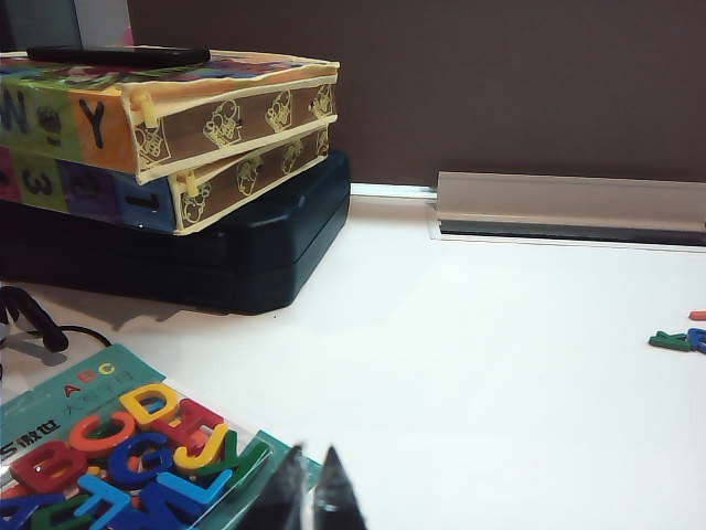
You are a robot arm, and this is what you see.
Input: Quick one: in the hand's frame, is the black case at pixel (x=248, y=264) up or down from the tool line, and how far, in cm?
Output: down 12.2cm
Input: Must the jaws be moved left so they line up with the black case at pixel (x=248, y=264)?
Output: yes
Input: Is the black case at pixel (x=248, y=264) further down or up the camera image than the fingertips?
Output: up
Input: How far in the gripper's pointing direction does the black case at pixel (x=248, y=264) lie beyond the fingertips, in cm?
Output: 30.1cm
